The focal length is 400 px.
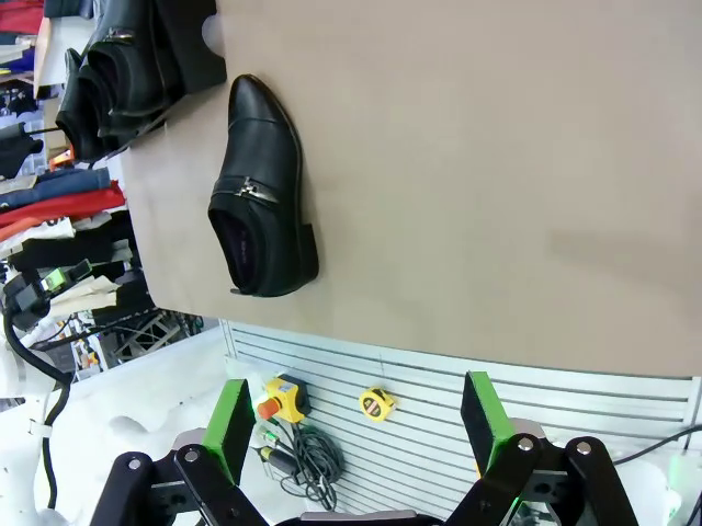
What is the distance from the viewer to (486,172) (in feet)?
1.048

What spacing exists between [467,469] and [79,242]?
1.680 m

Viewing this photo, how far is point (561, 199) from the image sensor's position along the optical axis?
0.930ft

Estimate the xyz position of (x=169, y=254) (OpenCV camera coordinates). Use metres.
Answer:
(-0.377, -0.031, 0.775)

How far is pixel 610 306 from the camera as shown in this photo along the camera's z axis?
0.907 ft

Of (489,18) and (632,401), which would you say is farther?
(632,401)

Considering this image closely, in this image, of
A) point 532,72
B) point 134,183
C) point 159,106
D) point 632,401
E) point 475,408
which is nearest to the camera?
point 475,408

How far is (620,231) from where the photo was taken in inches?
10.12

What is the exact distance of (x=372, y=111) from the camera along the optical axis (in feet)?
1.229

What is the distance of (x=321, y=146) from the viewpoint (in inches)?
16.91

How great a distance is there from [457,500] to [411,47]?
0.709 m

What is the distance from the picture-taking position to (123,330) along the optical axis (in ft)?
10.144

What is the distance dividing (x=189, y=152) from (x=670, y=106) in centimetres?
65.9

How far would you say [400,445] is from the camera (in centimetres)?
68.7

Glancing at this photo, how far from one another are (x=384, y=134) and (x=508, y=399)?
0.393 metres

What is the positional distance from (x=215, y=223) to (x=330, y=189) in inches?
5.52

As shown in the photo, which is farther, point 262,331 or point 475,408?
point 262,331

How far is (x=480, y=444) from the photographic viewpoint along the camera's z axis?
11.2 centimetres

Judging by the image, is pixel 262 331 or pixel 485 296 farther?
pixel 262 331

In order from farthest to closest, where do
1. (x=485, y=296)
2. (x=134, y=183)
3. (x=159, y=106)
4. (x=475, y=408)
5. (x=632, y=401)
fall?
(x=134, y=183), (x=159, y=106), (x=632, y=401), (x=485, y=296), (x=475, y=408)

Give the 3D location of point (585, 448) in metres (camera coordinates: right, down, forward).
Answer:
(0.065, 0.050, 0.090)

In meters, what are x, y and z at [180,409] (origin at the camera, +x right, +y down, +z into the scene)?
(-0.376, 0.308, 0.793)

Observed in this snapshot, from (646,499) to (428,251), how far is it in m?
0.430
